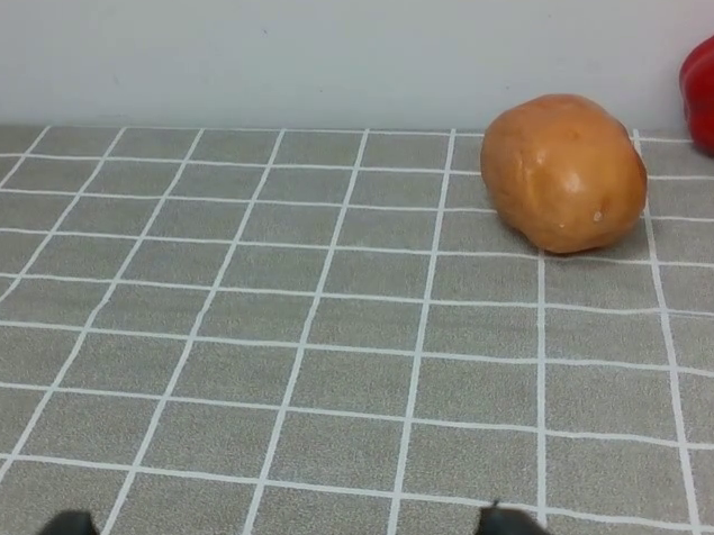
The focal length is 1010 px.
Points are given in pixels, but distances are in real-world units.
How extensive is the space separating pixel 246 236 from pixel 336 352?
10.3 centimetres

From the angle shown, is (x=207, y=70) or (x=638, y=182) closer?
(x=638, y=182)

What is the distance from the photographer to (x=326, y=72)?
1.904 feet

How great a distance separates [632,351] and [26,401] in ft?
0.771

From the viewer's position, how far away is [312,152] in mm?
559

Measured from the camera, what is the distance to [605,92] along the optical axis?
0.575m

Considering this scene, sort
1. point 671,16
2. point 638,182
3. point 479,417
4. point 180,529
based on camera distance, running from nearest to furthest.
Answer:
point 180,529 < point 479,417 < point 638,182 < point 671,16

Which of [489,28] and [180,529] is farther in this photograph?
[489,28]

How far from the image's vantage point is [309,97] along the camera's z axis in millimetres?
589

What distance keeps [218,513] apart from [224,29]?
1.055 feet

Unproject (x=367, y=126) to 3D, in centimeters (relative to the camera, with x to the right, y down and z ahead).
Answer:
(0.5, -8.1, 59.6)

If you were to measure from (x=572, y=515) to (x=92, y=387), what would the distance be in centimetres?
18.5

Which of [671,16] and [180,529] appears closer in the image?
[180,529]

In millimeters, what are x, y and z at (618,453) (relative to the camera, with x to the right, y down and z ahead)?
(89, 64, 355)

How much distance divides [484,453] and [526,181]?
0.455 ft

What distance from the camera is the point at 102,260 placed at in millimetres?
470

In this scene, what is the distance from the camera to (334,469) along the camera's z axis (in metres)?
0.349

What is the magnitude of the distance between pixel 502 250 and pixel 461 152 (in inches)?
3.92

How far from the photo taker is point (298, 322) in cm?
42.5

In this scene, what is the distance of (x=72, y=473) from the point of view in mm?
349

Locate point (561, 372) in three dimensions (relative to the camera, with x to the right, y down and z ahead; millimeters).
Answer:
(77, 40, 392)

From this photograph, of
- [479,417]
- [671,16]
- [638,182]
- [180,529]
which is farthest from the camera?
[671,16]

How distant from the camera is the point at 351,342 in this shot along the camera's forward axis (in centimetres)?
41.2
